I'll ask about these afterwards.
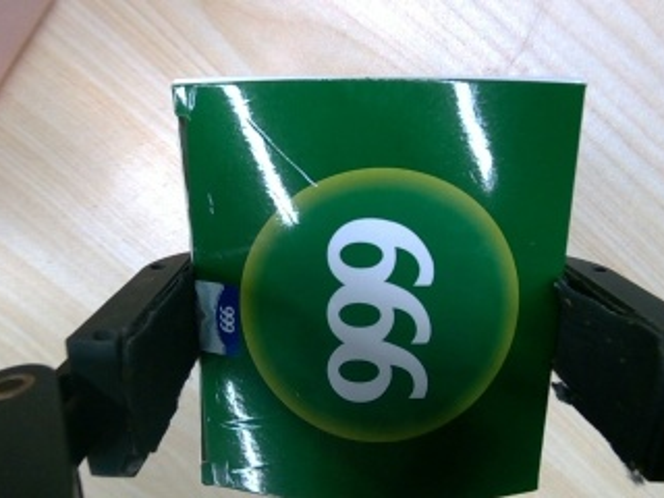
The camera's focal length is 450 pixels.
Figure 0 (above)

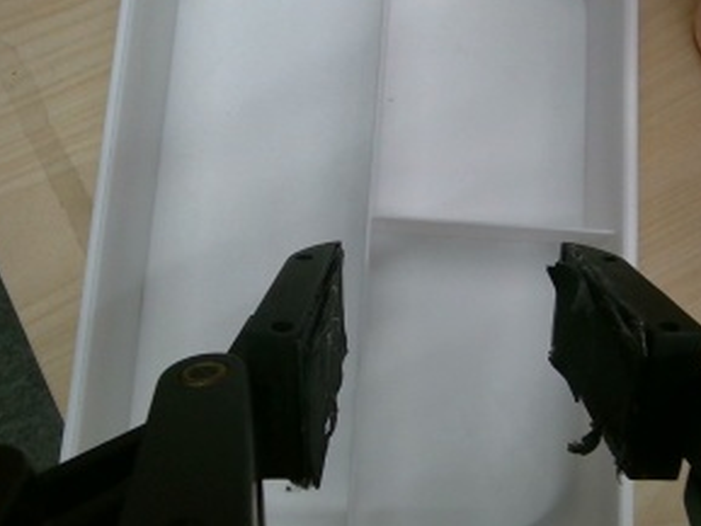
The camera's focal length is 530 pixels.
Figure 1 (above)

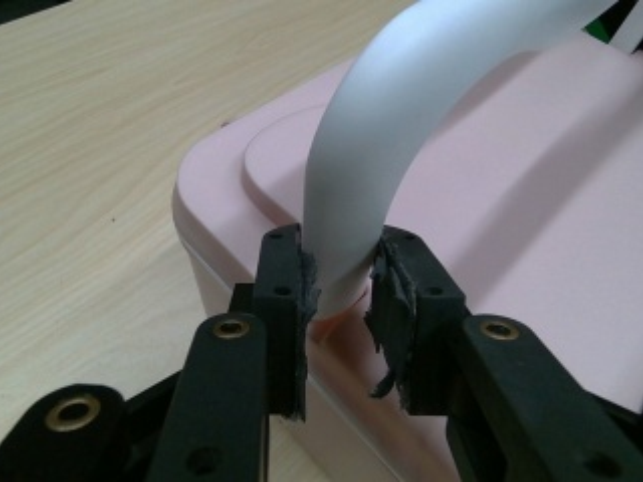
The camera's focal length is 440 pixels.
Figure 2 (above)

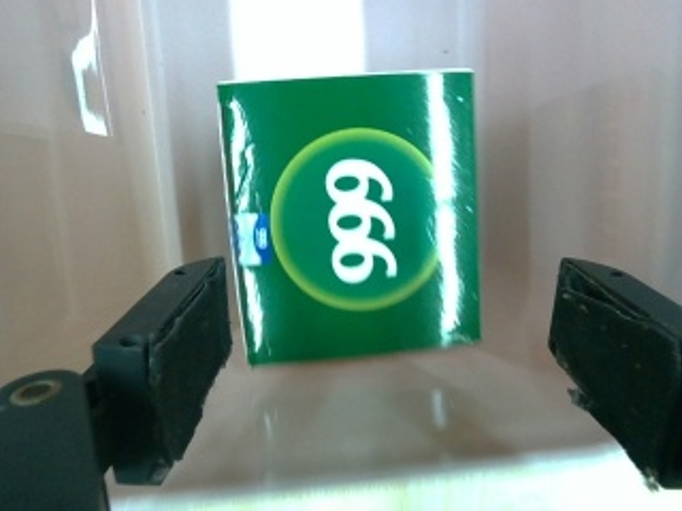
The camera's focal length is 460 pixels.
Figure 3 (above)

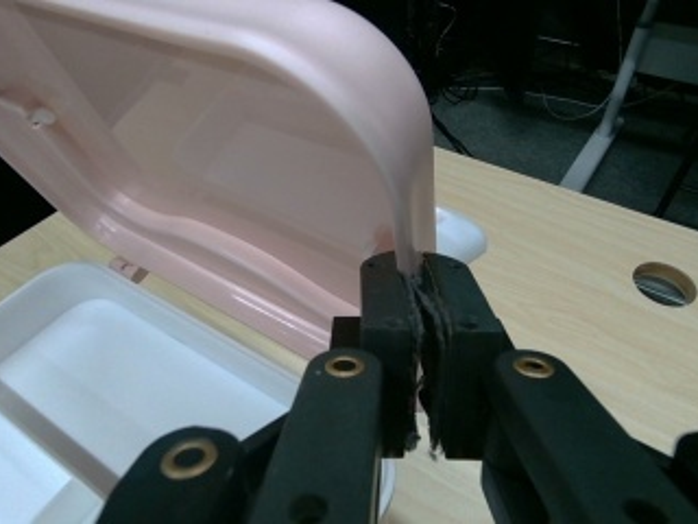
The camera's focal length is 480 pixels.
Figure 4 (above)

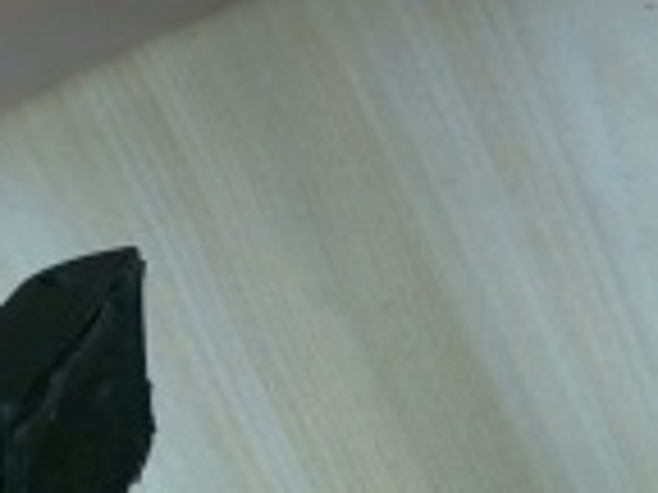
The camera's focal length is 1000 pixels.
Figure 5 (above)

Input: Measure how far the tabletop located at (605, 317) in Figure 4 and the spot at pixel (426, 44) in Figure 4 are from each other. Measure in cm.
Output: 167.9 centimetres
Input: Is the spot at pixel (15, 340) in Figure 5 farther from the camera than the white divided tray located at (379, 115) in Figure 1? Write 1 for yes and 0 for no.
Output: 0
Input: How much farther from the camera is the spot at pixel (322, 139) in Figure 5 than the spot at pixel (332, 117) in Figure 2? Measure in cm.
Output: 13.4 centimetres
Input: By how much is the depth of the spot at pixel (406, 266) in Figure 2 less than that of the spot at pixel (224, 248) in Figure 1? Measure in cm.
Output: 9.9 centimetres
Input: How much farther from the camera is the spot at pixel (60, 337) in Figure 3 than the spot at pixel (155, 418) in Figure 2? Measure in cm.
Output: 14.8 centimetres
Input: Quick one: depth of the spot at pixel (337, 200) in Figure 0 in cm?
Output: 7.4 centimetres
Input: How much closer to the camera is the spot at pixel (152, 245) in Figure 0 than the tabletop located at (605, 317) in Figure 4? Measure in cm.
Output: 17.9 centimetres
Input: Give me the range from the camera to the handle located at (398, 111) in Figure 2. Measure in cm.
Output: 7.6 centimetres
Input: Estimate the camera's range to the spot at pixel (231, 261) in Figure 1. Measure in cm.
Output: 18.4 centimetres
